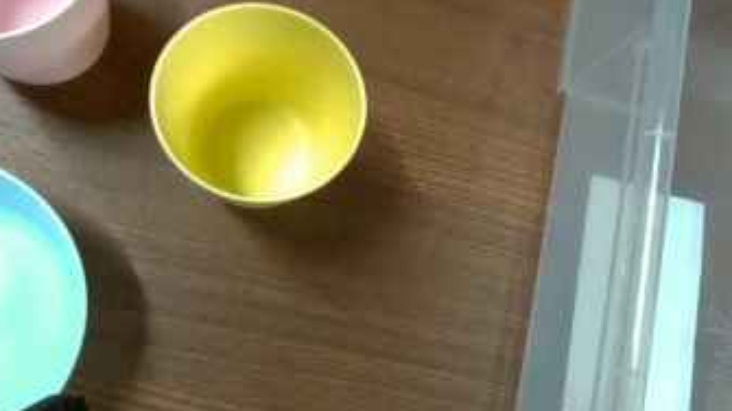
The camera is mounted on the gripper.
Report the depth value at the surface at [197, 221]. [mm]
334 millimetres
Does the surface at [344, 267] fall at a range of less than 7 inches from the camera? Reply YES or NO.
NO
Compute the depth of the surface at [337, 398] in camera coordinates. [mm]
332 millimetres
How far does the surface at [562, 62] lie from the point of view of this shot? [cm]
37.2 centimetres
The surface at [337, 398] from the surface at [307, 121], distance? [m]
0.129 metres
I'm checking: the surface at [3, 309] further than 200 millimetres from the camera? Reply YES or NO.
YES
